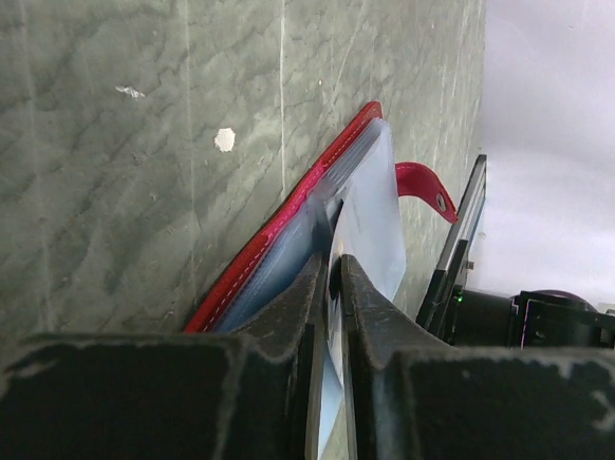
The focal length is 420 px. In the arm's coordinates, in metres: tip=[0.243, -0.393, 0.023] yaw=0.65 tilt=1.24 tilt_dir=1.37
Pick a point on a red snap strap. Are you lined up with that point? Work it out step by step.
Red snap strap: at (426, 186)
Spot straight below the gripper: (303, 256)
Offset right in the image ~ 0.083 m
Offset up in the image ~ 0.017 m
Image right, in the arm's axes = (cos(yaw), sin(yaw)) = (cos(0.65), sin(0.65)) = (0.796, 0.605)
Image up, in the arm's axes = (-sin(yaw), cos(yaw)) = (-0.605, 0.796)
Move = offset right * image right + offset up * image up = 0.083 * (0.796, 0.605) + 0.017 * (-0.605, 0.796) = (0.056, 0.064) m
Target = tip + move = (0.243, -0.393) + (0.056, 0.064) = (0.299, -0.329) m
Distance to move = sqrt(0.056**2 + 0.064**2) = 0.085 m
Lined up (within 0.02 m)? 0.085 >= 0.02, so no
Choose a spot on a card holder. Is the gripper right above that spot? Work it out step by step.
Card holder: at (371, 212)
Spot straight below the gripper: (303, 256)
Offset right in the image ~ 0.044 m
Offset up in the image ~ 0.010 m
Image right, in the arm's axes = (cos(yaw), sin(yaw)) = (cos(0.65), sin(0.65)) = (0.796, 0.605)
Image up, in the arm's axes = (-sin(yaw), cos(yaw)) = (-0.605, 0.796)
Move = offset right * image right + offset up * image up = 0.044 * (0.796, 0.605) + 0.010 * (-0.605, 0.796) = (0.029, 0.035) m
Target = tip + move = (0.243, -0.393) + (0.029, 0.035) = (0.272, -0.358) m
Distance to move = sqrt(0.029**2 + 0.035**2) = 0.045 m
Lined up (within 0.02 m)? 0.045 >= 0.02, so no
